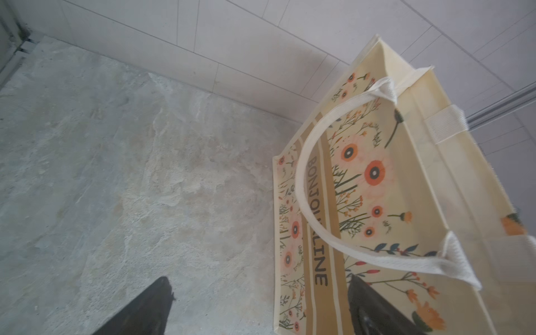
Which direction and how far sideways to align the fingertips with the canvas bag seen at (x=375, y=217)? A rough figure will do.
Answer:
right: 127 mm
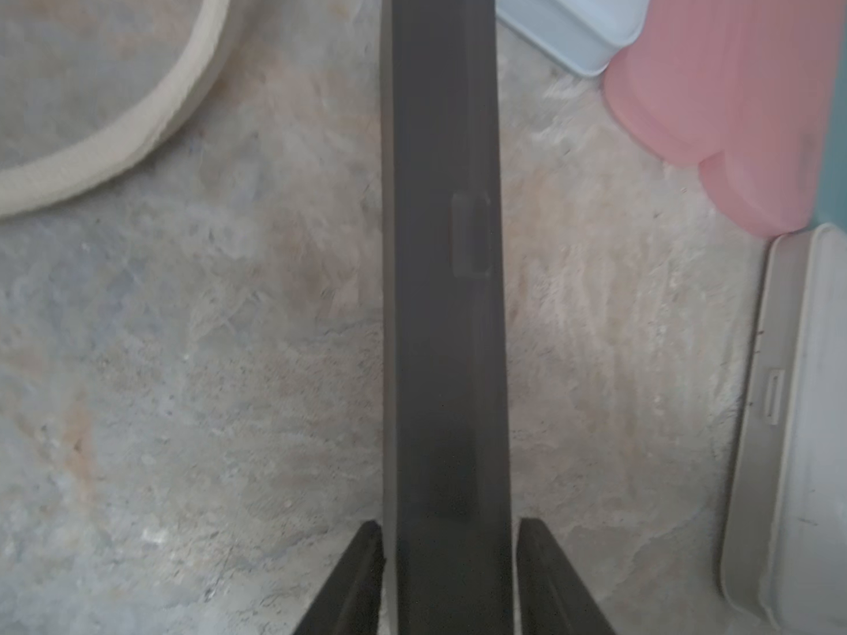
Which direction and how far sideways to align the fingertips with the white case seen at (x=810, y=509)? A rough figure will do.
Answer:
right: 176 mm
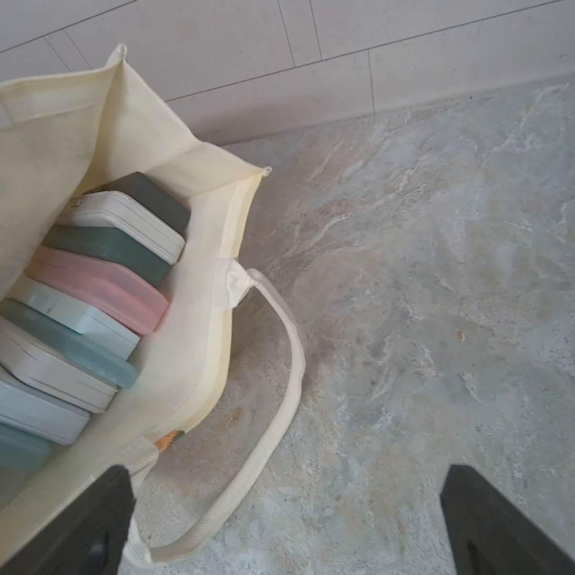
Which direction and how far sideways to align the fingertips with the teal case seen at (x=104, y=243)? A rough figure will do.
Answer:
left: 154 mm
